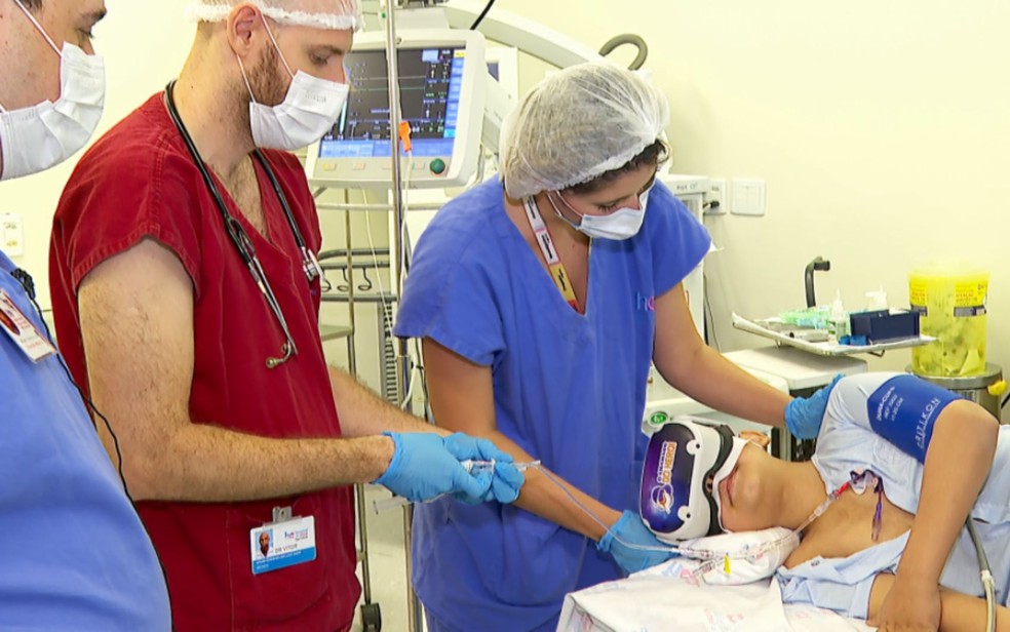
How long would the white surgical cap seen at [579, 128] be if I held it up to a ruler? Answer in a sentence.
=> The longest side of the white surgical cap seen at [579, 128] is approximately 28.6 centimetres.
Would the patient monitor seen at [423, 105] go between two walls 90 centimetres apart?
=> Yes
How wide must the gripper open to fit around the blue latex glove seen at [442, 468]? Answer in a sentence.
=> Measured across, the blue latex glove seen at [442, 468] comes to 8.7 centimetres.
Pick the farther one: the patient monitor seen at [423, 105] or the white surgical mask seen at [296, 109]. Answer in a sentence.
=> When the patient monitor seen at [423, 105] and the white surgical mask seen at [296, 109] are compared by camera distance, the farther is the patient monitor.
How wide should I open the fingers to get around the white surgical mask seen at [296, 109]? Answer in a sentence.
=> The breadth of the white surgical mask seen at [296, 109] is about 15.5 centimetres.
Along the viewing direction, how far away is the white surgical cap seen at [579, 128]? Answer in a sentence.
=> In camera coordinates, the white surgical cap seen at [579, 128] has a depth of 250.3 centimetres.
